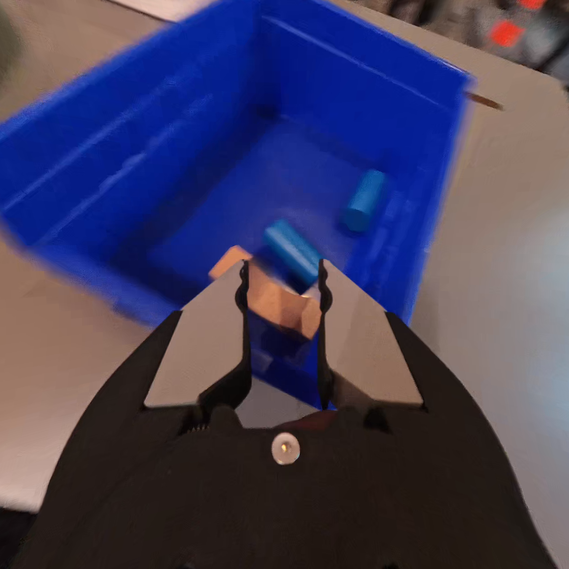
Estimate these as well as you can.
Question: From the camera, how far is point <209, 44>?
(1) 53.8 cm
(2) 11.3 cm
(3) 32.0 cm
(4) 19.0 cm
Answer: (4)

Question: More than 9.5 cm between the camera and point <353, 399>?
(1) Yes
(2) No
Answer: (2)

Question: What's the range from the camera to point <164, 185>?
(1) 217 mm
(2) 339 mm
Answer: (1)

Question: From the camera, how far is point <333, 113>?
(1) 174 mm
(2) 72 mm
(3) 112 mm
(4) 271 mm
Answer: (4)

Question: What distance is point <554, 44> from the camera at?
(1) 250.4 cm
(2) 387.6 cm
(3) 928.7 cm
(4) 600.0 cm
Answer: (1)

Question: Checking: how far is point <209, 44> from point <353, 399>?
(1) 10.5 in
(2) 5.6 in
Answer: (1)

